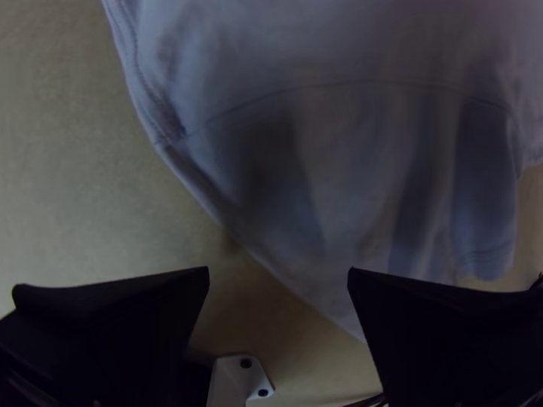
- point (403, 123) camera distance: 0.111 meters
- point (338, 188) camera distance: 0.118 meters
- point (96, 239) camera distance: 0.119 meters
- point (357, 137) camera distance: 0.113 meters
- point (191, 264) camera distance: 0.124 meters
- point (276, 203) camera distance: 0.118 meters
